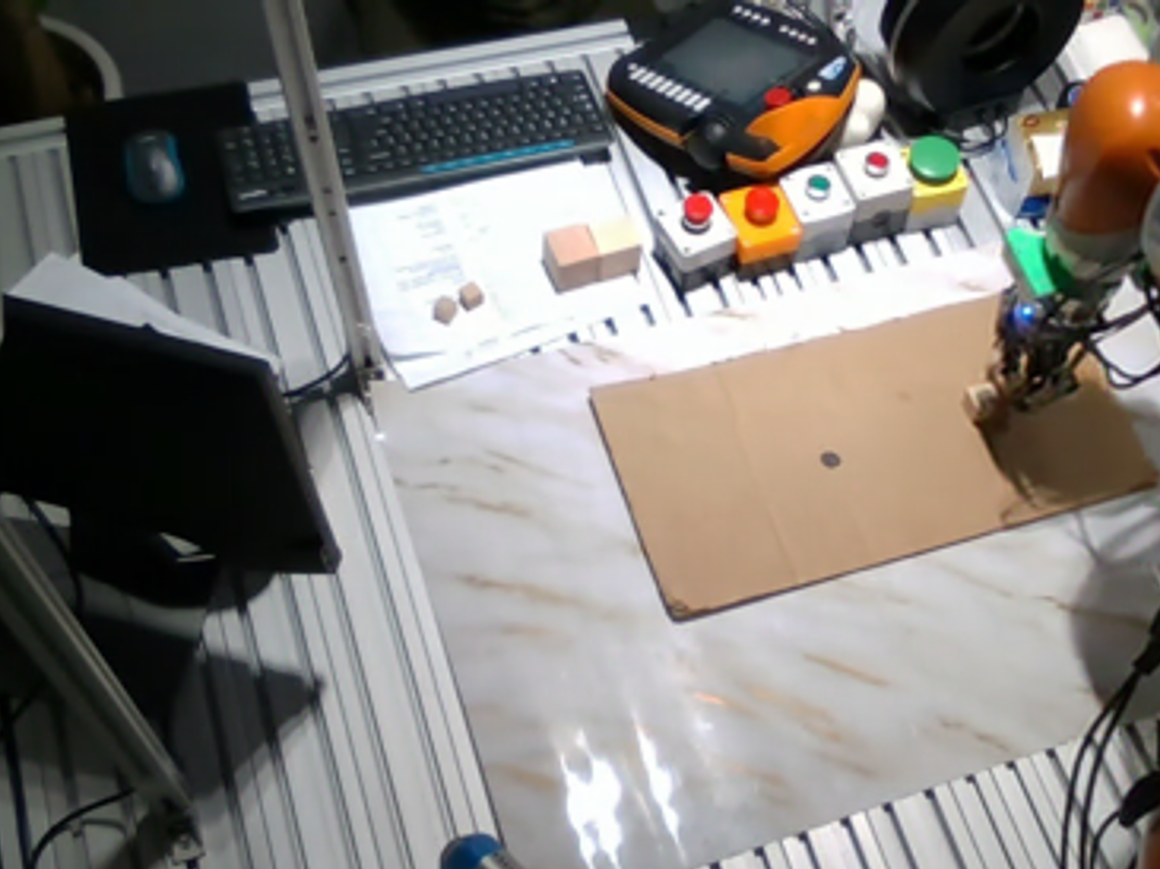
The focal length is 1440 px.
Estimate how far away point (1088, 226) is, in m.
1.279
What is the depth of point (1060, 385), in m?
1.472
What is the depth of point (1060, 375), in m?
1.477
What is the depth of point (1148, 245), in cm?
111.2
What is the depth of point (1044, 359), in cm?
148.6
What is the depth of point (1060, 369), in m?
1.476
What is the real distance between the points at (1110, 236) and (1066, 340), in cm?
18.5
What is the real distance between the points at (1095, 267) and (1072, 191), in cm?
9.0
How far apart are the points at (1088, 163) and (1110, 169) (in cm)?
2.3
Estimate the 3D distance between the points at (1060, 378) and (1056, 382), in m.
0.007
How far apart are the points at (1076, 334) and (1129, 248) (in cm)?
16.0
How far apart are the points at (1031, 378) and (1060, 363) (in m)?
0.047
